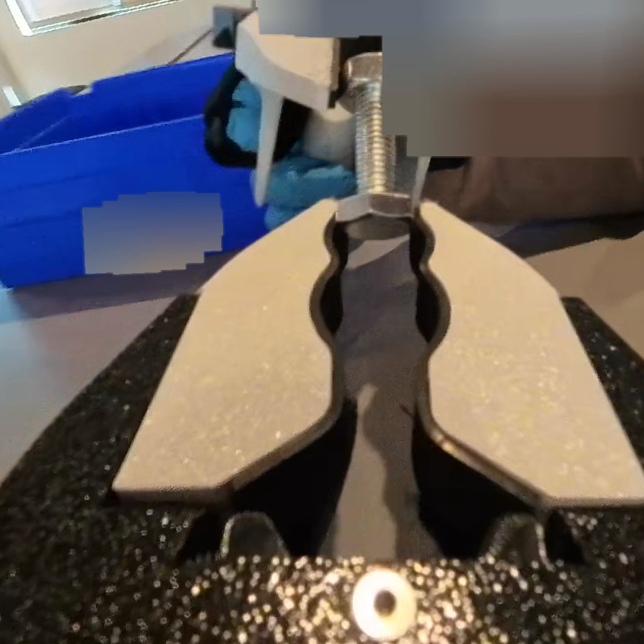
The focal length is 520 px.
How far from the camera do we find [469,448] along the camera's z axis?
0.070 metres

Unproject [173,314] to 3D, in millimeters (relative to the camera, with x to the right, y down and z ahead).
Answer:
(-25, -2, 94)

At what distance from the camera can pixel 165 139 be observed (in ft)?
1.036

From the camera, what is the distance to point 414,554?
0.185 metres

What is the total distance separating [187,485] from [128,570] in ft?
0.034

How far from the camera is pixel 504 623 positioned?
52 mm

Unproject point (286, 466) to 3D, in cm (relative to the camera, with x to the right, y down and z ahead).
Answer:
(-0.4, 1.8, 7.1)

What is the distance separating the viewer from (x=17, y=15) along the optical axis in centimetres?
368.7

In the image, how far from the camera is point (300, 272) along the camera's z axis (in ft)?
0.331

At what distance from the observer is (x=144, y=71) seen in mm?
490

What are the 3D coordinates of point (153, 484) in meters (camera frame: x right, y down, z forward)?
(-0.020, 0.019, 0.070)

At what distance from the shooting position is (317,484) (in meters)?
0.078

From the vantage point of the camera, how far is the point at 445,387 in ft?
0.255
